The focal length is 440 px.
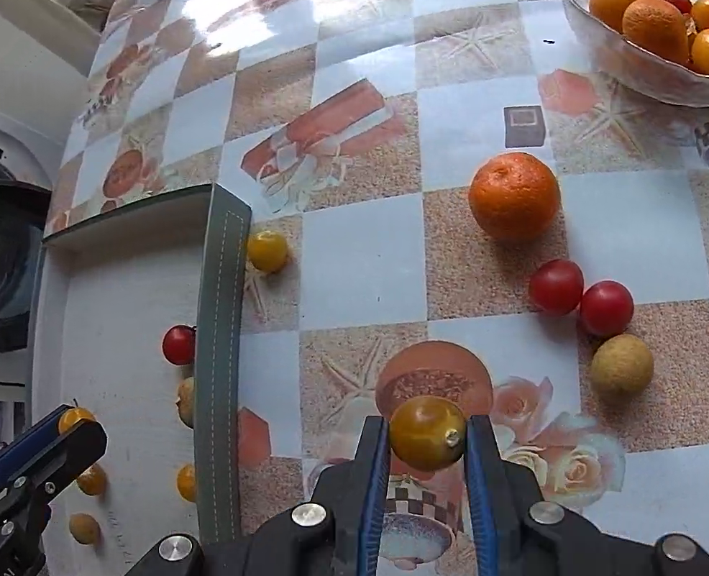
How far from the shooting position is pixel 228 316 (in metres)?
0.226

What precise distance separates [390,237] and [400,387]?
71 mm

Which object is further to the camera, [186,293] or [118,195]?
[118,195]

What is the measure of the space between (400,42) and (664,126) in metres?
0.158

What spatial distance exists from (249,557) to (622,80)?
0.229 meters

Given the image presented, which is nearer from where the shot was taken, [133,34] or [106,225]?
[106,225]

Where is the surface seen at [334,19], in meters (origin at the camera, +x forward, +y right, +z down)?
(0.264, -0.020, -0.184)

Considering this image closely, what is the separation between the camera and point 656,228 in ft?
0.528

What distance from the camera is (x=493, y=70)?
0.209 meters

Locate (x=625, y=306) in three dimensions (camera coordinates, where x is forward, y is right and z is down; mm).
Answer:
(146, 102, 6)

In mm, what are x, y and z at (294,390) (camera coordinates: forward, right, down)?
(215, -31, 50)

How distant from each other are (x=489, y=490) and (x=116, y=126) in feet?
1.355

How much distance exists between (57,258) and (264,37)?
241mm

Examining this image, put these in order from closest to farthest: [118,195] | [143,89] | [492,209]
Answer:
[492,209] < [118,195] < [143,89]

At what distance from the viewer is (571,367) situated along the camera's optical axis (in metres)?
0.166

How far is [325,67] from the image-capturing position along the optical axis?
0.255 m

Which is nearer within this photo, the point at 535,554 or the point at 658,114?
the point at 535,554

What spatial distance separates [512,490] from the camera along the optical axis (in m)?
0.078

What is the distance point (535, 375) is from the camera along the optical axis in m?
0.171

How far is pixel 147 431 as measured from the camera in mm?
247

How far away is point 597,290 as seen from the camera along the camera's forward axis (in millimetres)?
151

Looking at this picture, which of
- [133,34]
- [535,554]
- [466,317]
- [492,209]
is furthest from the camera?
[133,34]

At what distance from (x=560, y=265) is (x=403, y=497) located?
0.400 ft
